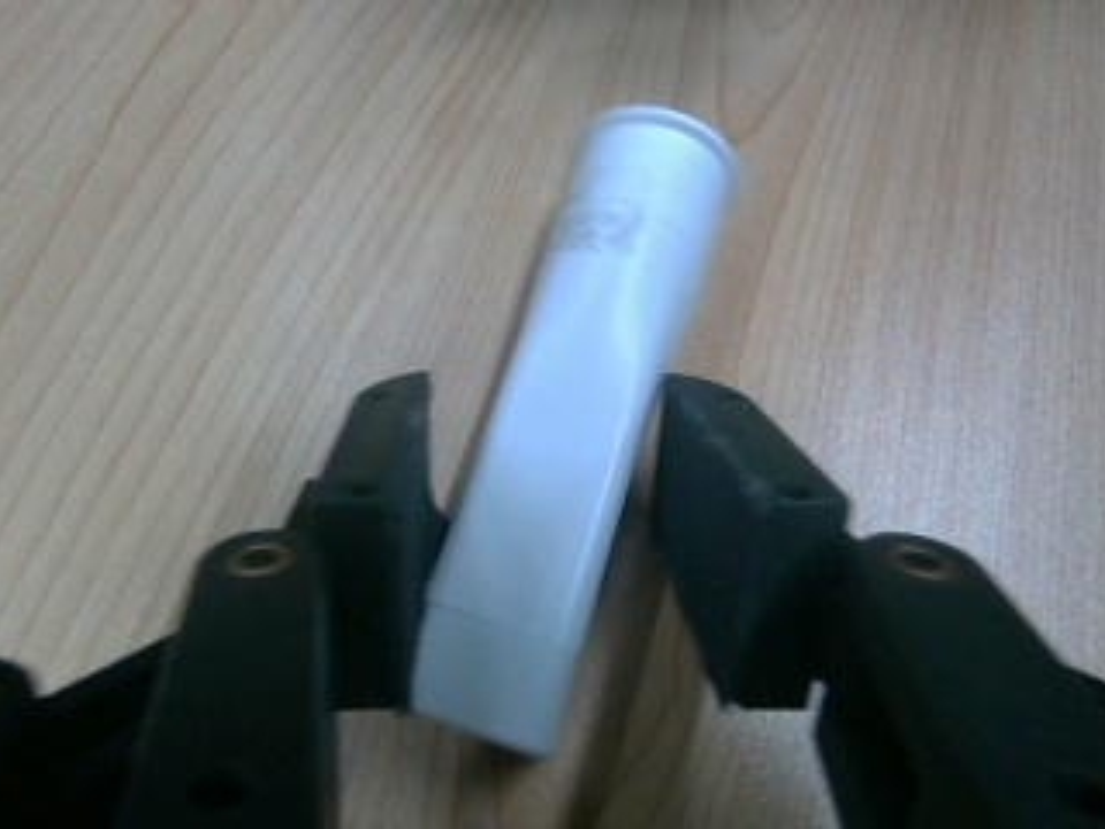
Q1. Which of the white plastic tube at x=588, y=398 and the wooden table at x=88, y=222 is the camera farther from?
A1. Of the pair the white plastic tube at x=588, y=398 and the wooden table at x=88, y=222, the one farther out is the wooden table.

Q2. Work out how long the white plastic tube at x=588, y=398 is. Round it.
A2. The overall length of the white plastic tube at x=588, y=398 works out to 4 inches.

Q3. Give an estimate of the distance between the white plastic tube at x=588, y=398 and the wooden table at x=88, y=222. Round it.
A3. distance from the white plastic tube at x=588, y=398 to the wooden table at x=88, y=222 is roughly 4 inches

